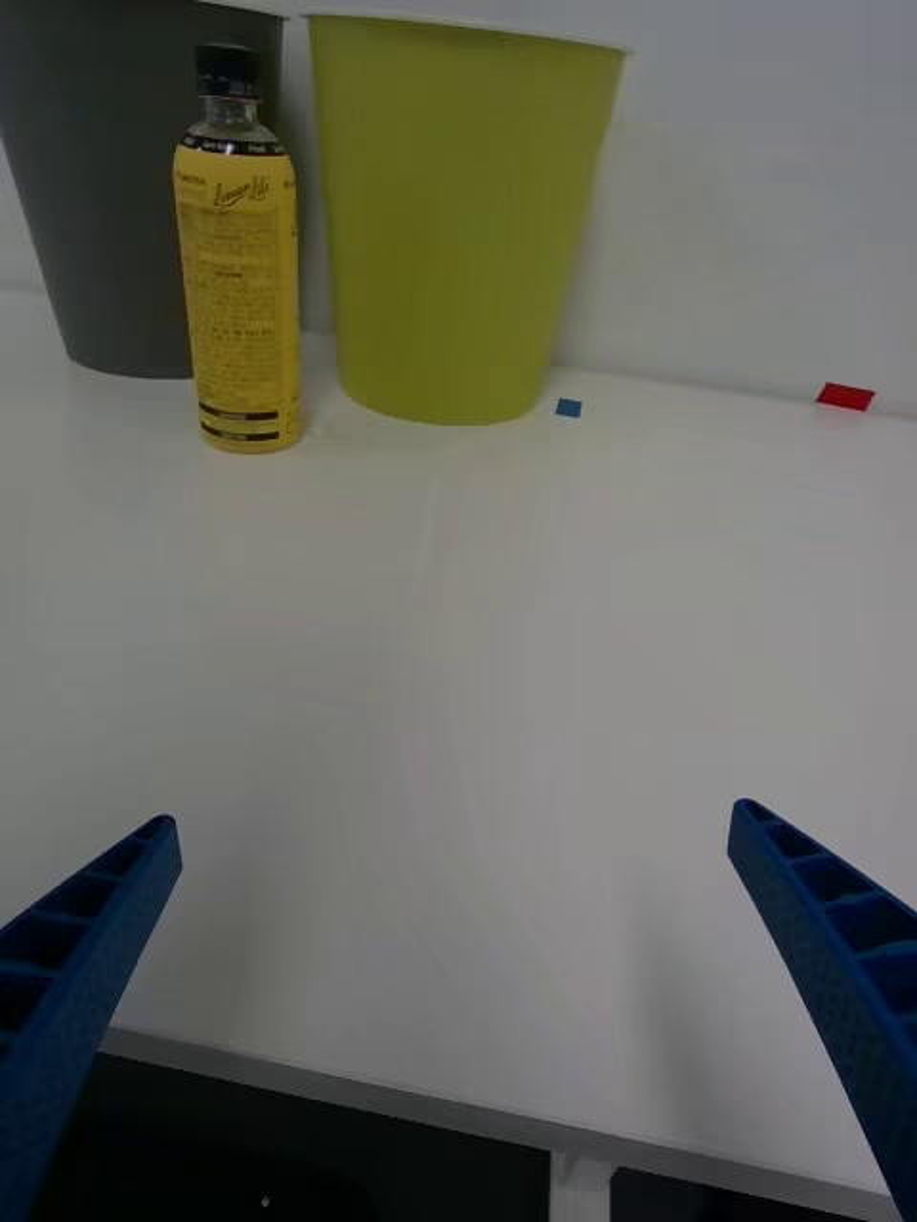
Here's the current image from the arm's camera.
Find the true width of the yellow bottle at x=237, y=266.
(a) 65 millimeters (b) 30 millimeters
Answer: a
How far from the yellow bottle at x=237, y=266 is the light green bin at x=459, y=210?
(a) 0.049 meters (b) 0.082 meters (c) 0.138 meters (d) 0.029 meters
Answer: c
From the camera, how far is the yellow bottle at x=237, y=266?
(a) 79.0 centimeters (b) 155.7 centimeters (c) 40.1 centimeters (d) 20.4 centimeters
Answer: c
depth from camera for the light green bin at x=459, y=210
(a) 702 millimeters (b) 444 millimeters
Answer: b
